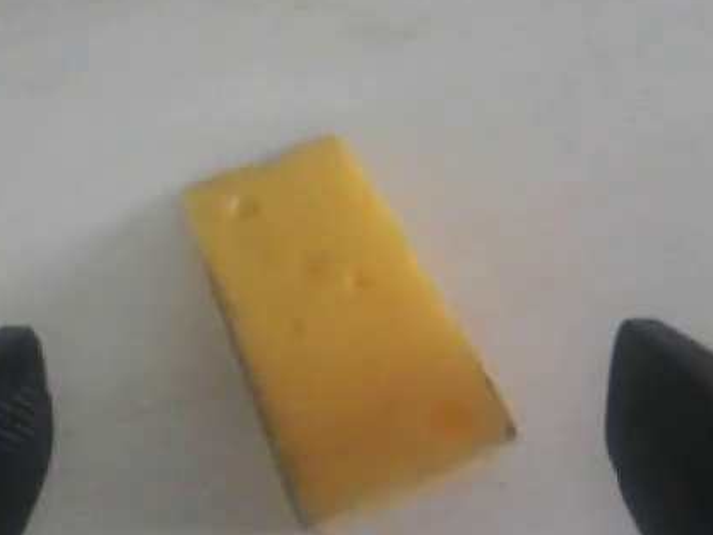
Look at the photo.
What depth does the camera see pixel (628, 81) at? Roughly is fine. roughly 18 cm
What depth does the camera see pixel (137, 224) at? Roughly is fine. roughly 17 cm
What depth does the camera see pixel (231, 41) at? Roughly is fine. roughly 17 cm
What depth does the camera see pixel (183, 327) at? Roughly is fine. roughly 17 cm
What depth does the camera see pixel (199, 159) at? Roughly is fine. roughly 17 cm
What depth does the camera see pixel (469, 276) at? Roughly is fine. roughly 17 cm
